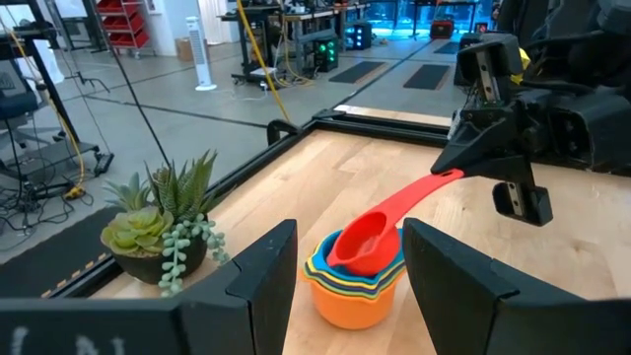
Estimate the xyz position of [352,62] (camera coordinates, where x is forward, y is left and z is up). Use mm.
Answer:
(5221, -563, 1932)

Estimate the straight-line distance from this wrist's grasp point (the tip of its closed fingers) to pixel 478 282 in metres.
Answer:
0.051

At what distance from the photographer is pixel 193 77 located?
4.967m

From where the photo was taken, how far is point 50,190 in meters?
2.106

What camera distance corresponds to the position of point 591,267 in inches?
13.74

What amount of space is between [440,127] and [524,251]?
0.351 m

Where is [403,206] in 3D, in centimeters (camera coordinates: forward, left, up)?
(25.5, -6.8, -2.1)

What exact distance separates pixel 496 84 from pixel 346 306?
0.231 metres

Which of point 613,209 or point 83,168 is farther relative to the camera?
point 83,168

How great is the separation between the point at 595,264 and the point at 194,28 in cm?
474.7

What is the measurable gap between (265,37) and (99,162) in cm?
275.7

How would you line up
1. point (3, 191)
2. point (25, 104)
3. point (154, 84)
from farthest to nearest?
point (154, 84), point (25, 104), point (3, 191)

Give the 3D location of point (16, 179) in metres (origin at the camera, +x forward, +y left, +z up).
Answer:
(2.172, 2.075, 0.004)

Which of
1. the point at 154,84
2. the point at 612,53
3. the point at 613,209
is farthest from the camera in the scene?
the point at 154,84

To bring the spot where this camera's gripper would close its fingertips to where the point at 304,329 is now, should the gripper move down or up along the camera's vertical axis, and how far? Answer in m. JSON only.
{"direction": "down", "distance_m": 0.123}

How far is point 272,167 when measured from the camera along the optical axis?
1.941 ft

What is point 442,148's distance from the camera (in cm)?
62.7

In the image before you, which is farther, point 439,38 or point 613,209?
point 439,38

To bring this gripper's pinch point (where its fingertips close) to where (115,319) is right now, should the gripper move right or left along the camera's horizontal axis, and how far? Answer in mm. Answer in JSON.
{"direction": "left", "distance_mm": 33}

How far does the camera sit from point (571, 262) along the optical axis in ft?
1.168

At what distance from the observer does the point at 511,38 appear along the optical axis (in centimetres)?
25.5

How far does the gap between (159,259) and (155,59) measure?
6.391 meters

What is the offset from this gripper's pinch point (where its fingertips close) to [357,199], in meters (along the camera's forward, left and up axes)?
(0.378, -0.050, -0.010)

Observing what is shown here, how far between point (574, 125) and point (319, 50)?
491.4cm

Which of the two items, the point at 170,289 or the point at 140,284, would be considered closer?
the point at 170,289

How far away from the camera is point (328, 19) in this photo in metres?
5.189

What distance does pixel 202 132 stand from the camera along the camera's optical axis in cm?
298.4
